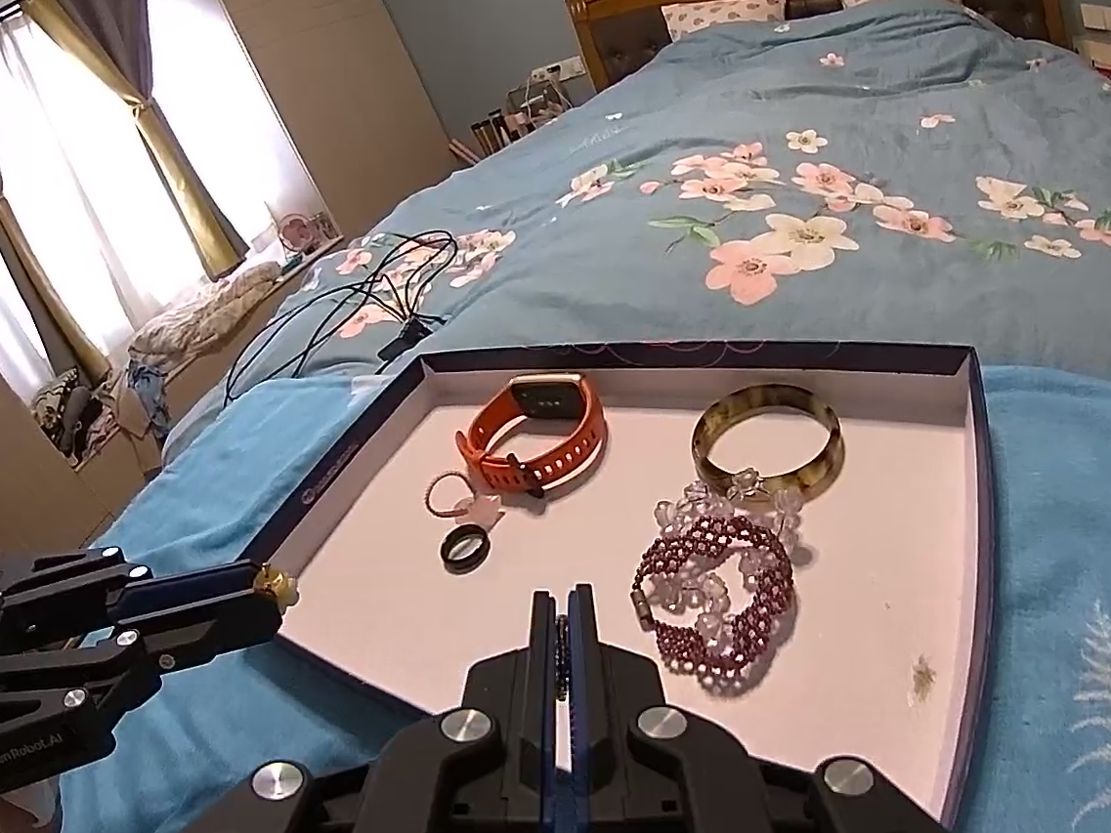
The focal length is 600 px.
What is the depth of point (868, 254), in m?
0.429
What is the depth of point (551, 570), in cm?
22.9
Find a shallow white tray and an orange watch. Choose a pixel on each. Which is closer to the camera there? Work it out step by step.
Shallow white tray: pixel (896, 559), depth ~ 17.5 cm
Orange watch: pixel (560, 395), depth ~ 28.6 cm
Depths: 17.5 < 28.6
Closer to the camera: shallow white tray
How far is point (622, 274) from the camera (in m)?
0.508
